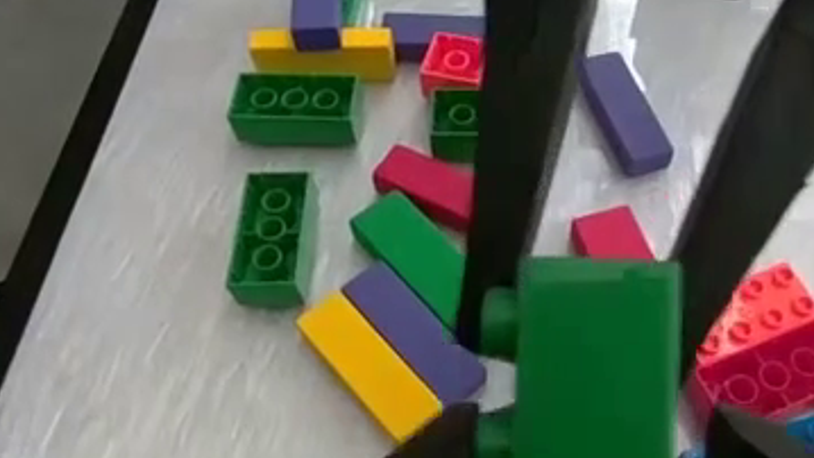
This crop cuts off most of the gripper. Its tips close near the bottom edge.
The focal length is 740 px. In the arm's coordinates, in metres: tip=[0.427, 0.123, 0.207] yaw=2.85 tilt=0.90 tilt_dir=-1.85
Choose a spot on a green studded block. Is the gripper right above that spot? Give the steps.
Green studded block: pixel (588, 391)
Where the gripper would land: (586, 442)
Error right in the picture ≈ -0.001 m
Error up in the picture ≈ 0.000 m
Picture right, in the arm's axes = (cos(yaw), sin(yaw)) = (cos(2.85), sin(2.85)) = (-0.958, 0.287)
Picture up, in the arm's axes = (-sin(yaw), cos(yaw)) = (-0.287, -0.958)
Move = error right × picture right + error up × picture up = -0.001 × (-0.958, 0.287) + 0.000 × (-0.287, -0.958) = (0.001, 0.000) m
Target = tip + move = (0.427, 0.123) + (0.001, 0.000) = (0.428, 0.123) m
Distance to move = √(0.001² + 0.000²) = 0.001 m
Lined up (within 0.02 m)? 0.001 < 0.02, so yes
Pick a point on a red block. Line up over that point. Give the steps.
Red block: pixel (778, 348)
Where the gripper would land: (586, 442)
Error right in the picture ≈ 0.102 m
Error up in the picture ≈ 0.116 m
Picture right, in the arm's axes = (cos(yaw), sin(yaw)) = (cos(2.85), sin(2.85)) = (-0.958, 0.287)
Picture up, in the arm's axes = (-sin(yaw), cos(yaw)) = (-0.287, -0.958)
Move = error right × picture right + error up × picture up = 0.102 × (-0.958, 0.287) + 0.116 × (-0.287, -0.958) = (-0.131, -0.082) m
Target = tip + move = (0.427, 0.123) + (-0.131, -0.082) = (0.296, 0.041) m
Distance to move = √((-0.131)² + (-0.082)²) = 0.155 m
Lined up already (within 0.02 m)? 0.155 ≥ 0.02, so no
